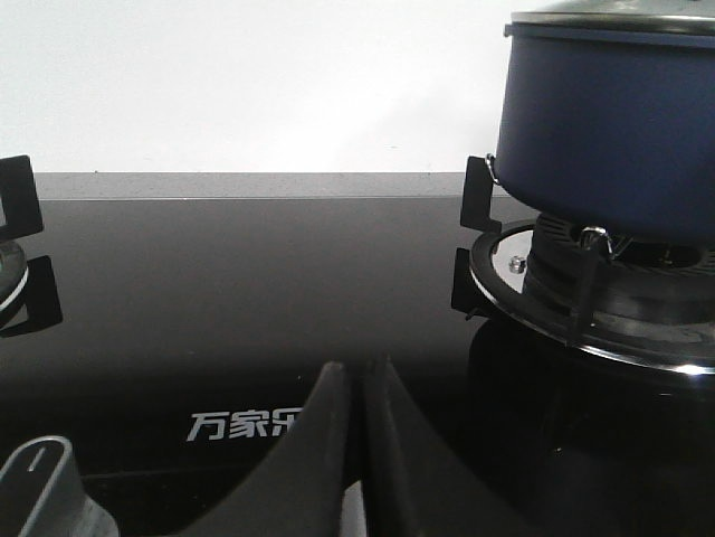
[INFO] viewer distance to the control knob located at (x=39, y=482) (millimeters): 137
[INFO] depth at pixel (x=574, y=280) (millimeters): 278
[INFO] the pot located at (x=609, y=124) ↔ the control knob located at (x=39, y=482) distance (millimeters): 231
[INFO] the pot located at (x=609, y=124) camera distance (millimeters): 230
